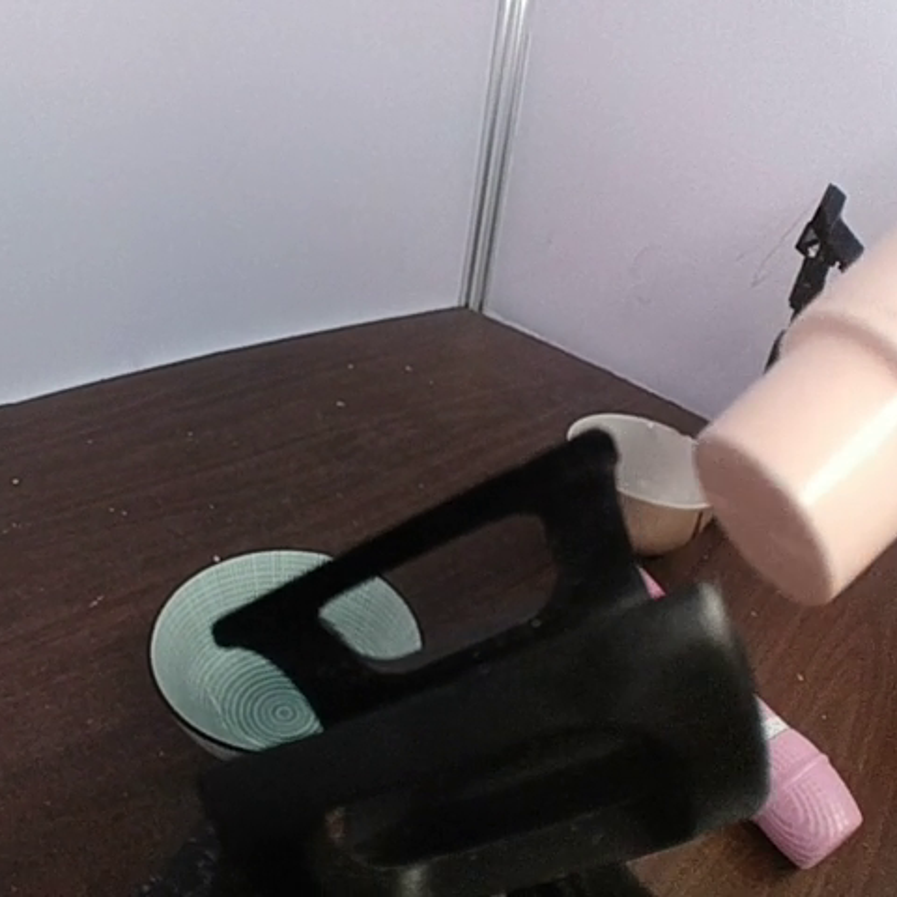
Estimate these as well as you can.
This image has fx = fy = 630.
Q: How far above or below the gripper's pointing line is the pink microphone at pixel (808, 817) in the wrist camera image (mm)?
A: Down by 131 mm.
Q: Depth of the pink microphone at pixel (808, 817) from the viewer (mm)?
A: 198 mm.
Q: Which way must you shift to be aligned with the pink microphone at pixel (808, 817): left or right?
A: Right.
